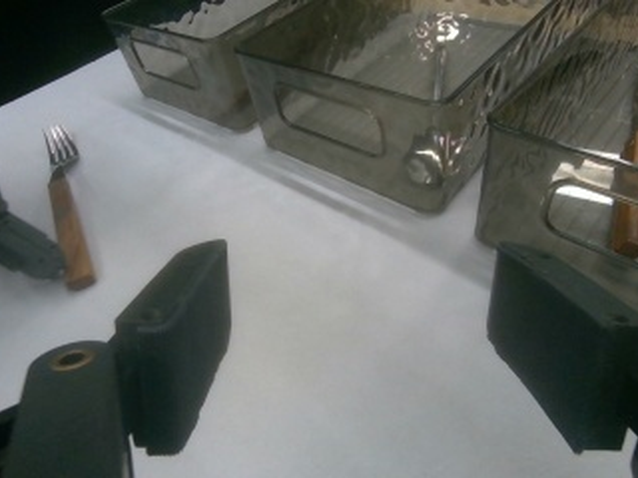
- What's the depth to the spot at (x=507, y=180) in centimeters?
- 19.9 cm
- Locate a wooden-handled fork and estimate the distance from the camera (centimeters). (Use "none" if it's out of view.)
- (x=66, y=214), 29.5 cm
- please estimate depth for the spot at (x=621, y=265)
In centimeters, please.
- 18.4 cm
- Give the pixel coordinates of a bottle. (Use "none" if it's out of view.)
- none
